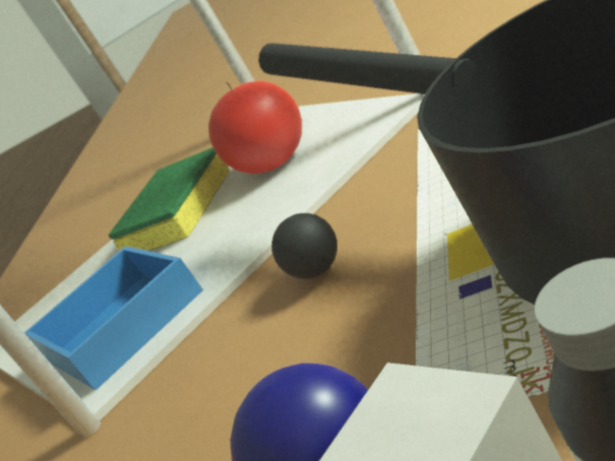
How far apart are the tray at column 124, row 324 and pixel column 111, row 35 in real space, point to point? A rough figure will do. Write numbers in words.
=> one thousand five hundred ninety-two millimetres
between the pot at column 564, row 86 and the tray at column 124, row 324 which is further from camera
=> the tray
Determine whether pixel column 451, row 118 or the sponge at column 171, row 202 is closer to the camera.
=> pixel column 451, row 118
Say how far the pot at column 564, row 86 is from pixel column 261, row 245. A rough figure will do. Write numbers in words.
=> two hundred forty-two millimetres
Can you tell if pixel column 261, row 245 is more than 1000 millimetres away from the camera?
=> no
